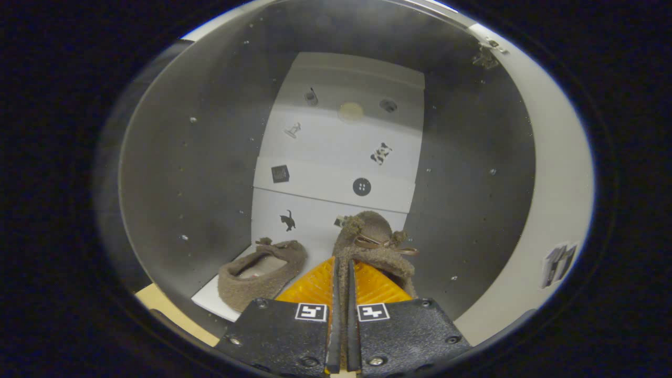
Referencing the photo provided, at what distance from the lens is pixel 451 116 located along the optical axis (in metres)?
0.22

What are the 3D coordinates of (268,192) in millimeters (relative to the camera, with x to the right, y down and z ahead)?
(-157, -7, 345)

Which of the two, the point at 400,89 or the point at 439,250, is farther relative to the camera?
the point at 400,89

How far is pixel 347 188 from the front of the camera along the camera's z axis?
13.72 inches

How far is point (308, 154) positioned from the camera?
1.103 ft

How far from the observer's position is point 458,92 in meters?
0.18

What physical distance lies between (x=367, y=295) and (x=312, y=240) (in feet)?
0.96

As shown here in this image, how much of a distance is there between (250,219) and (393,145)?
1.199ft

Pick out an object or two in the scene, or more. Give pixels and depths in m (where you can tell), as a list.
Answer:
- white cabinet floor (210,300)
- open shoe cabinet (173,173)
- brown slipper (374,239)
- back panel (340,157): 0.340 m

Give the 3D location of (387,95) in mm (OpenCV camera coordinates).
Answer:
(103, -263, 322)

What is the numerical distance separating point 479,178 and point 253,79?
0.38 meters

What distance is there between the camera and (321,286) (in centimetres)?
9.5

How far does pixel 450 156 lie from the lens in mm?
228

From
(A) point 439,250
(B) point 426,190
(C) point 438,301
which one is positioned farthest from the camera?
(B) point 426,190

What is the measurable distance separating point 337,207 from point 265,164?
0.602 ft

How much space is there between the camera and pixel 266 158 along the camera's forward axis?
0.33 m

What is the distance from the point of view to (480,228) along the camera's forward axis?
142 mm
